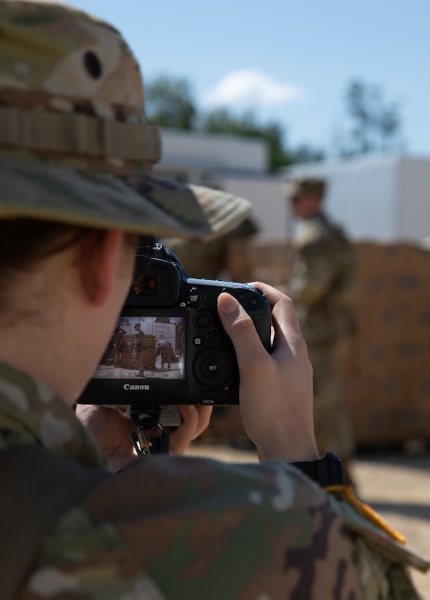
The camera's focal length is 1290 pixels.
the black dslr camera @ [173, 339]_width - 5 inches
the black dslr camera @ [173, 339] distance from lens - 41 inches
